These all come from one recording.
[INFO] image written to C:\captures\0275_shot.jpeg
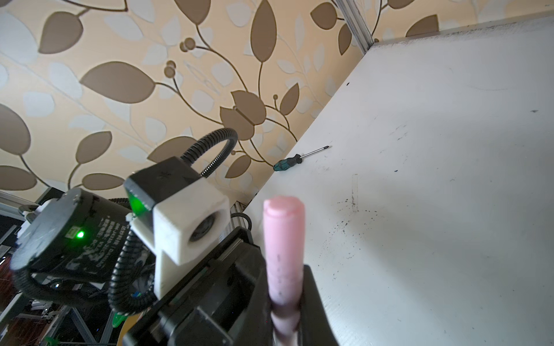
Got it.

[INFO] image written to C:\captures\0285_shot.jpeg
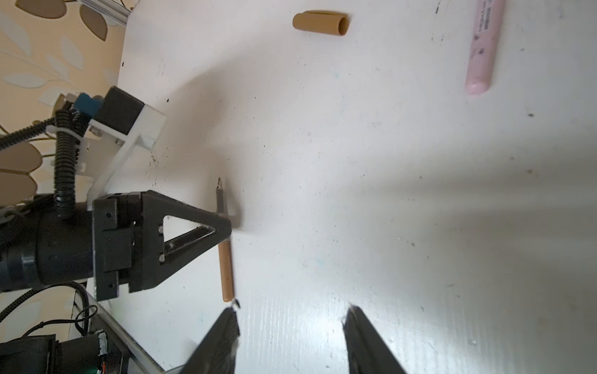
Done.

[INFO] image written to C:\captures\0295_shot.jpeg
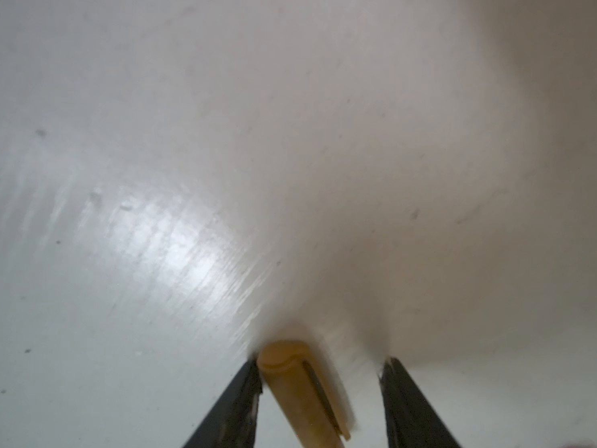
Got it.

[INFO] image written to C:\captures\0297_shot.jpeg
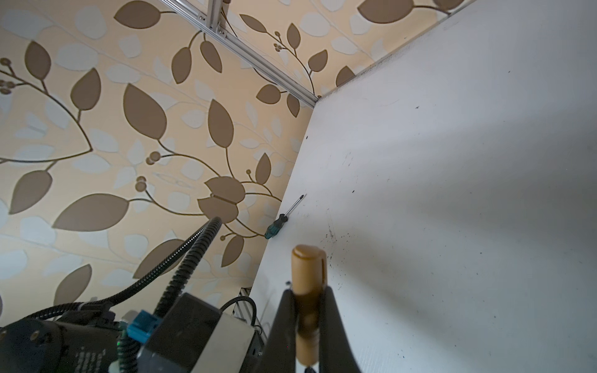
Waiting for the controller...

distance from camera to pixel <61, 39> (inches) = 21.0
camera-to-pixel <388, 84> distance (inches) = 18.9
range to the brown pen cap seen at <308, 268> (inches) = 3.2
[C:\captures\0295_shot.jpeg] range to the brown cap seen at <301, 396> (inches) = 3.4
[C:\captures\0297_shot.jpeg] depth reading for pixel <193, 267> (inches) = 5.8
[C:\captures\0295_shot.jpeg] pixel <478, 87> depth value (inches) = 2.5
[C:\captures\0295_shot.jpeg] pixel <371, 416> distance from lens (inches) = 4.2
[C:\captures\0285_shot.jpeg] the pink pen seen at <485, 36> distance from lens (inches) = 5.1
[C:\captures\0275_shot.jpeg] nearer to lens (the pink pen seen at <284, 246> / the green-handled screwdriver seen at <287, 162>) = pink pen
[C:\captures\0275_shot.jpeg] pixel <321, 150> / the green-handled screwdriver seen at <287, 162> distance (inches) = 4.4
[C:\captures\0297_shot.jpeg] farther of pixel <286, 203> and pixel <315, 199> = pixel <286, 203>
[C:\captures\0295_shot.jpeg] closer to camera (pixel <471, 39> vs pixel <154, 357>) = pixel <471, 39>
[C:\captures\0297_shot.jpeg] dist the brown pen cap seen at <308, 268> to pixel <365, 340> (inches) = 11.8
